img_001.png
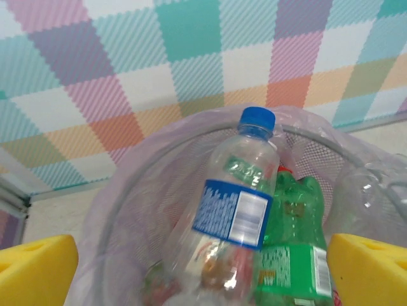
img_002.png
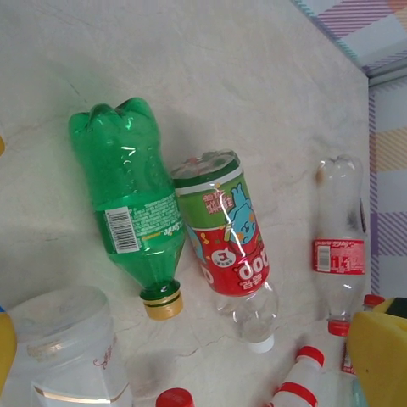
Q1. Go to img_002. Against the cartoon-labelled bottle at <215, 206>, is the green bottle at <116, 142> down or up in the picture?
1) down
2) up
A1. 2

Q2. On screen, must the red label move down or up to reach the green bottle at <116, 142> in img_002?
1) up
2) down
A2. 1

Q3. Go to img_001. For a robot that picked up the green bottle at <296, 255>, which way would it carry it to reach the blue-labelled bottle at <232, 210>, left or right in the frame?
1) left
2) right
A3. 1

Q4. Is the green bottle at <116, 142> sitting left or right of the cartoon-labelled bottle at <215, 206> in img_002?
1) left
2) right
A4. 1

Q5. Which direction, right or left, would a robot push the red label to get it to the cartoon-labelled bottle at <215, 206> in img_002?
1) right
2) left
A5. 2

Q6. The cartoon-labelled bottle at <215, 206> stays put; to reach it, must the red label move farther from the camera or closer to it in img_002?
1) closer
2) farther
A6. 1

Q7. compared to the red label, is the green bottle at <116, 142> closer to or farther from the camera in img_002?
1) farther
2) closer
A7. 2

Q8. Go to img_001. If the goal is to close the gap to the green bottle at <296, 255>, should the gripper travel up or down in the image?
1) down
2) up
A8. 1

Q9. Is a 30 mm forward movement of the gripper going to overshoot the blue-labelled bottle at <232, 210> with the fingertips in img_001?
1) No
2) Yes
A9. 1

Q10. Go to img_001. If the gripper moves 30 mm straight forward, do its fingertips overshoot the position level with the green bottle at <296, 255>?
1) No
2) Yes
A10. 1

